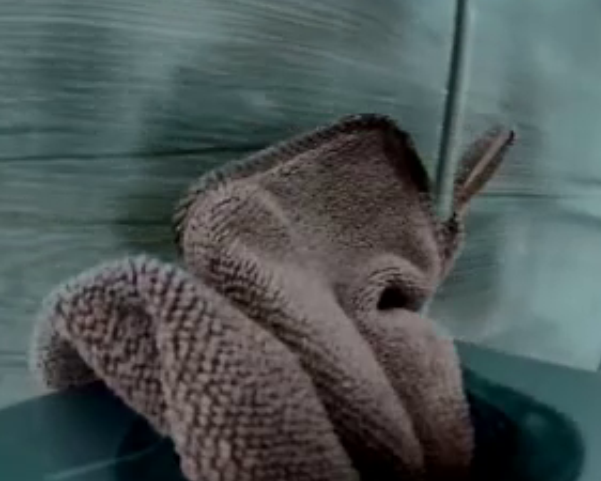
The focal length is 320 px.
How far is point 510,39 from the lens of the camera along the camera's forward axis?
0.415ft

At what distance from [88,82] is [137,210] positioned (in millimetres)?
43

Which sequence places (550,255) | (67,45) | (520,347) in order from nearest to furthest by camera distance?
1. (67,45)
2. (550,255)
3. (520,347)

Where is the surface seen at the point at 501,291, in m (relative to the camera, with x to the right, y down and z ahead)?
(0.126, 0.037, 0.185)

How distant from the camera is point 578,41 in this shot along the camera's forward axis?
14.5 cm

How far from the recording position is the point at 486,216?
0.157 metres

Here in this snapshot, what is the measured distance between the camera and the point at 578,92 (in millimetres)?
158

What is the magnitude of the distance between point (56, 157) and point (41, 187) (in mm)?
11

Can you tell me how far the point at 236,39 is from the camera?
0.092 meters

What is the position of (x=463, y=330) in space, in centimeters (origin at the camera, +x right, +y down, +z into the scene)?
(9.5, 5.7, 18.0)

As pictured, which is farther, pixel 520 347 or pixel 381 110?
pixel 520 347

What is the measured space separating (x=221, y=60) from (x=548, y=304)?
0.950ft

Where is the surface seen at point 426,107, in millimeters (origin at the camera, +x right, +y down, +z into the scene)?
(54, -56, 123)

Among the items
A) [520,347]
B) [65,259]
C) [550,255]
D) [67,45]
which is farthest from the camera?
[520,347]

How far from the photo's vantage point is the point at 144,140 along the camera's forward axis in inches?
3.73

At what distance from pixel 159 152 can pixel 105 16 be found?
4.7 centimetres

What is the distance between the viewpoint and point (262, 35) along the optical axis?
0.309ft

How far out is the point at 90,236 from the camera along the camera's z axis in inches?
3.90

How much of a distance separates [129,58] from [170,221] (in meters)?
0.054

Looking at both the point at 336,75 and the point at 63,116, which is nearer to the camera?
the point at 63,116

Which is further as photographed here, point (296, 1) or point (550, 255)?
point (550, 255)

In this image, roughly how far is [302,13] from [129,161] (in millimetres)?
77

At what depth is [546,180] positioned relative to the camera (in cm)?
16.8
